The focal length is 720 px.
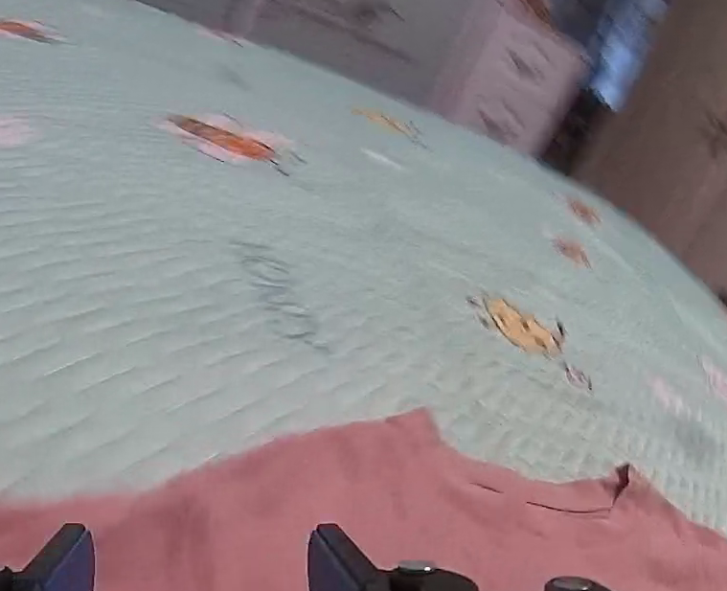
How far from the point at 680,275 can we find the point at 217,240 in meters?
1.11

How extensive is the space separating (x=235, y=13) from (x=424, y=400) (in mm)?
1856

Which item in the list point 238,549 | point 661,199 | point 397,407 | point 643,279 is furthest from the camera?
point 661,199

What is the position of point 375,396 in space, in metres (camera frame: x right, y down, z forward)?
(0.008, 0.060, 0.428)

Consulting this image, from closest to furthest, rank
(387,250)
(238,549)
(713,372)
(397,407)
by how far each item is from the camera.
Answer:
(238,549), (397,407), (387,250), (713,372)

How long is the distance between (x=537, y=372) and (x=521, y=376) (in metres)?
0.04

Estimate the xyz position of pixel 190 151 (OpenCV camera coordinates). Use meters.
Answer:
(-0.153, -0.132, 0.623)

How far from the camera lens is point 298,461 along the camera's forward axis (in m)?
0.32

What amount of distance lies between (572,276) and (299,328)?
1.780ft

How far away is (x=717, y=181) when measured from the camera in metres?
2.49

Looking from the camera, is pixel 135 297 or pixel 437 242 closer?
pixel 135 297

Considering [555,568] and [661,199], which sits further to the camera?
[661,199]

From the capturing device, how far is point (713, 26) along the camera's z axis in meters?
2.69

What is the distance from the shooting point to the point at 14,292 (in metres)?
0.34

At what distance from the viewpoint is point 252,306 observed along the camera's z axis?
443 millimetres

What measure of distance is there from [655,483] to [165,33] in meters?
0.90

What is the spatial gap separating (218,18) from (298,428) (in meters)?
1.93

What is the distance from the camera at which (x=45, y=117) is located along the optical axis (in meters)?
0.55

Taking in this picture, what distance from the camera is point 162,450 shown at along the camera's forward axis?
30.0 centimetres

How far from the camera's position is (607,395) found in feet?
2.07

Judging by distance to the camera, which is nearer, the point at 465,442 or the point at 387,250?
the point at 465,442

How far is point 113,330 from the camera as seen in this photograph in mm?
353

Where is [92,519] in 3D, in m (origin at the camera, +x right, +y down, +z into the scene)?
(-0.096, 0.081, 0.235)
